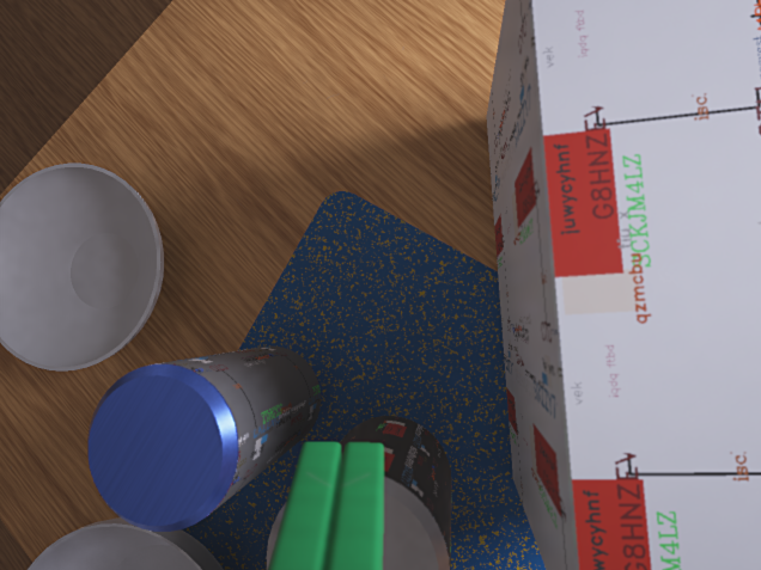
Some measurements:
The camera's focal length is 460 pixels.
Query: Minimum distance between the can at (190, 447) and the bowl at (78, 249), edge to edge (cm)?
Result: 5.3 centimetres
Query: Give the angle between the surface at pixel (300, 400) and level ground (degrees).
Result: 90 degrees
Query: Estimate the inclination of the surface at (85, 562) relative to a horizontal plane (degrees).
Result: 42 degrees
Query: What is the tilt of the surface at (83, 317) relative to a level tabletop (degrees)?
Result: 29 degrees
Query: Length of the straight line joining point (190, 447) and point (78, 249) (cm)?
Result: 22.7 centimetres
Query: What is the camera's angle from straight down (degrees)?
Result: 10 degrees
